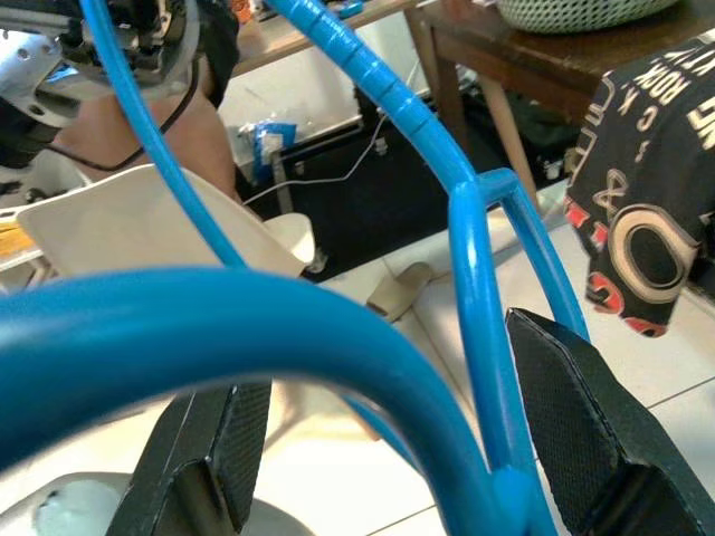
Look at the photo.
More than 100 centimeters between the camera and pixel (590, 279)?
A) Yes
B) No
B
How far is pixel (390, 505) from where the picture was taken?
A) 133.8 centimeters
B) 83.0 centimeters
B
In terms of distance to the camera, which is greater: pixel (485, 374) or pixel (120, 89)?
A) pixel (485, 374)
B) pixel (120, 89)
B
